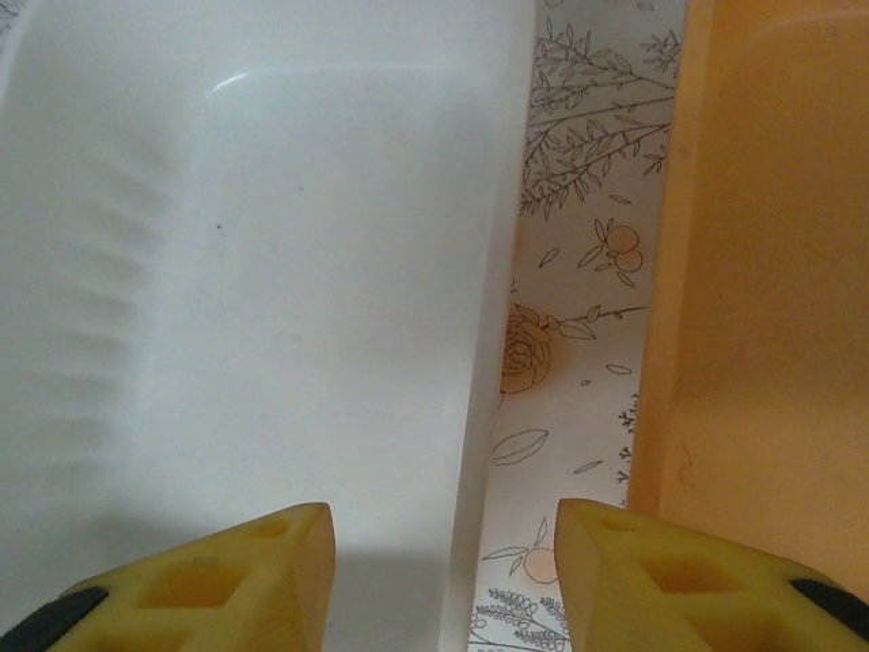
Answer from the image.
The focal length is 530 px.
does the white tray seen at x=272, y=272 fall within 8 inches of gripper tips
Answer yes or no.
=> yes
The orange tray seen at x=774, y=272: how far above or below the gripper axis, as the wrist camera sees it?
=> up: 0.7 inches
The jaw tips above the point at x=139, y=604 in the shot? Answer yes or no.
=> yes
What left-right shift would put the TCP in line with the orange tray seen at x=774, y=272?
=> right: 4.0 inches
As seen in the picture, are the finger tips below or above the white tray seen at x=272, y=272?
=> below
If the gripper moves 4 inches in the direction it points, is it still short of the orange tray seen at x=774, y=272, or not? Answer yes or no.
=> no
